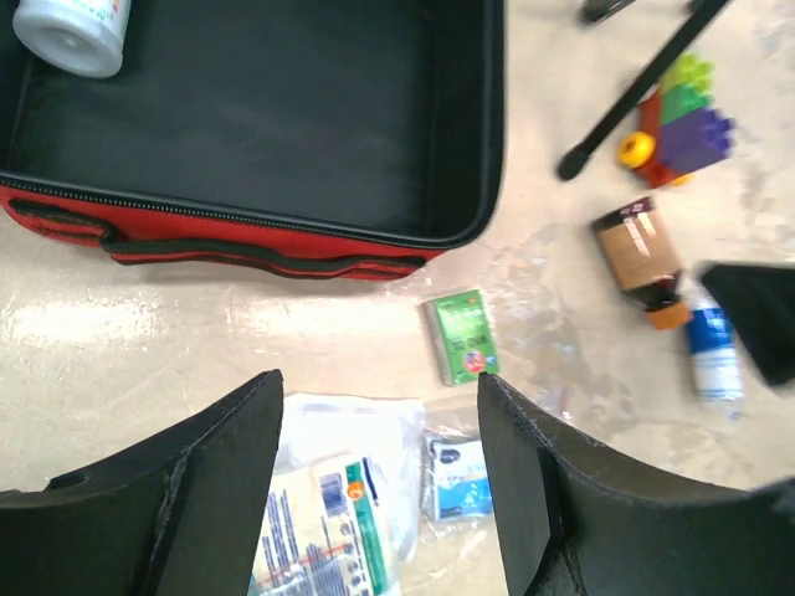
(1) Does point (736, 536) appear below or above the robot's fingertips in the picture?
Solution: Below.
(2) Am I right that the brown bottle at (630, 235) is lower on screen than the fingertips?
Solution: Nope.
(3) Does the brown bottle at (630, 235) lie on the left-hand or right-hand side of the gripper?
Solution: Right.
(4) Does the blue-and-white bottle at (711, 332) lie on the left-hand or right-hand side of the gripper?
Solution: Right.
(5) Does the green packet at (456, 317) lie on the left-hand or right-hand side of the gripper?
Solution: Right.
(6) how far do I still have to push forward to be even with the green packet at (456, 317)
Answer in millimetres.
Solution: Around 123 millimetres.
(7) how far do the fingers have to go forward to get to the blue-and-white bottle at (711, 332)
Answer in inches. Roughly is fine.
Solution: Around 6 inches.
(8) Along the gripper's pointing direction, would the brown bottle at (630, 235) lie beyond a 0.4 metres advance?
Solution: Nope.
